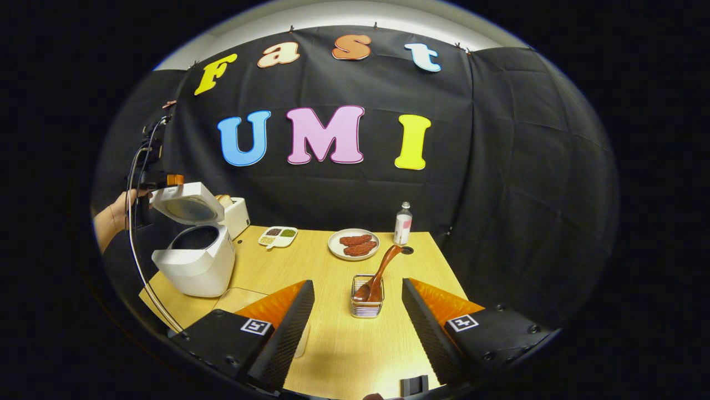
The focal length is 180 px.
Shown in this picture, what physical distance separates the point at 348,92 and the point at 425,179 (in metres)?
0.615

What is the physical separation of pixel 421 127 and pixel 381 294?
2.650 feet

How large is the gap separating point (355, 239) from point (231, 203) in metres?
0.598

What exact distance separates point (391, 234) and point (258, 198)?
0.701m

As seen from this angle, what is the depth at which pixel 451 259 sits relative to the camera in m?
0.908

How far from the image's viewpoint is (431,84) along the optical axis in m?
0.662

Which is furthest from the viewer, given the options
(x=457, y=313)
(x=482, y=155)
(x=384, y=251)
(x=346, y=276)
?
(x=482, y=155)

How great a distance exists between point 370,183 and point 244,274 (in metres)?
0.695

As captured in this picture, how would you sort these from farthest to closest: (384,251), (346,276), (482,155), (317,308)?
(482,155) > (384,251) > (346,276) > (317,308)

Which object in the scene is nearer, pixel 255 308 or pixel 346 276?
pixel 255 308

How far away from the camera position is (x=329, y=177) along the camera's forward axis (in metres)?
0.826

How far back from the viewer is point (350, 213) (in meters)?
0.894

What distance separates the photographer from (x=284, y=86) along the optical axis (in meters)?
0.635

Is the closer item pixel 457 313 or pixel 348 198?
pixel 457 313

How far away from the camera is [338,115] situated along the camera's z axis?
0.720 metres

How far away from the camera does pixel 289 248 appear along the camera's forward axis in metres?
0.649

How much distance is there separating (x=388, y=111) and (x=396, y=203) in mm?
517

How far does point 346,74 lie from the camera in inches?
25.08

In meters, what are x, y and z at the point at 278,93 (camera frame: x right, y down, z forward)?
(-0.381, -0.617, 0.647)

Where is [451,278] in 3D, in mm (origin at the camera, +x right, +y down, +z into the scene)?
(307, 267, 466)

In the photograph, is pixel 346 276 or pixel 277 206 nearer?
pixel 346 276

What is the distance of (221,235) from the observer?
0.435 metres

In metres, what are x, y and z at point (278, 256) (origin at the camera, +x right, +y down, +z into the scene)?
(-0.287, 0.219, 0.588)
